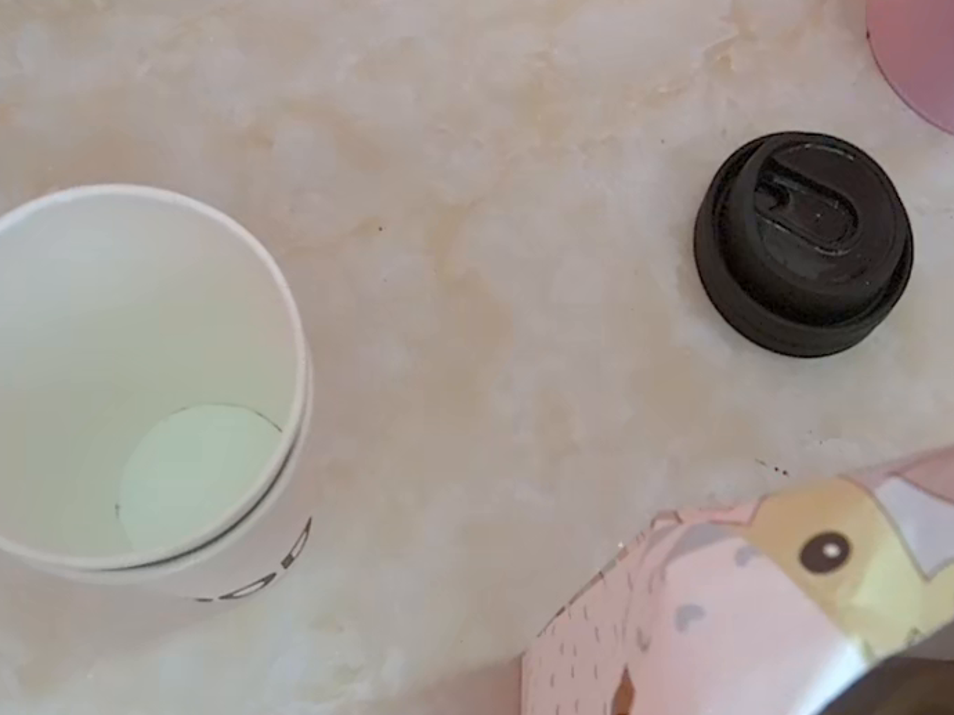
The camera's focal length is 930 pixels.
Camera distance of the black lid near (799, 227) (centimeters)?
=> 36.8 centimeters
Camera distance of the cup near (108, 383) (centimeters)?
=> 28.2 centimeters
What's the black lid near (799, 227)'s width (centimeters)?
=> 8.6 centimeters
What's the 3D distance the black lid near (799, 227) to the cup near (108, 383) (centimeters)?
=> 25.4 centimeters
